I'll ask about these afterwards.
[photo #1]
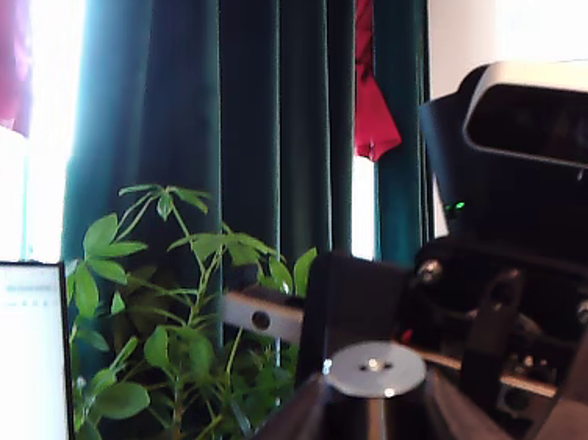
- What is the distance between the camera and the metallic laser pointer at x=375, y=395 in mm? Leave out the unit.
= 111
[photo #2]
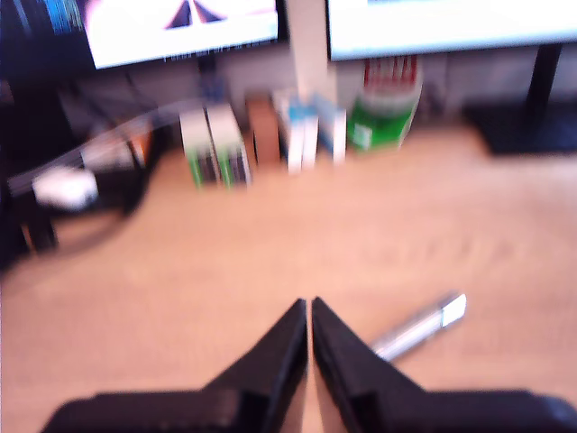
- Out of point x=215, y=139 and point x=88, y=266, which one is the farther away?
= point x=215, y=139
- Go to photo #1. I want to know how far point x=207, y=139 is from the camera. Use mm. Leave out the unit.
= 994
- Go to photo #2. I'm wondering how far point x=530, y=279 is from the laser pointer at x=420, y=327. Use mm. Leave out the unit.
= 102
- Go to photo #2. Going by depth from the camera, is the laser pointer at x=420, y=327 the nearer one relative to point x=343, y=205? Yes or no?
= yes
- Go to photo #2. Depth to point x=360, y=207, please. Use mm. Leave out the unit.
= 418
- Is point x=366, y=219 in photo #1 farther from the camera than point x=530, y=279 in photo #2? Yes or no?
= yes
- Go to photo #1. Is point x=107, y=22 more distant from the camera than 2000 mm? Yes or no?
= no
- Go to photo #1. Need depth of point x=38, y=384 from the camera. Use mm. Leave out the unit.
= 590
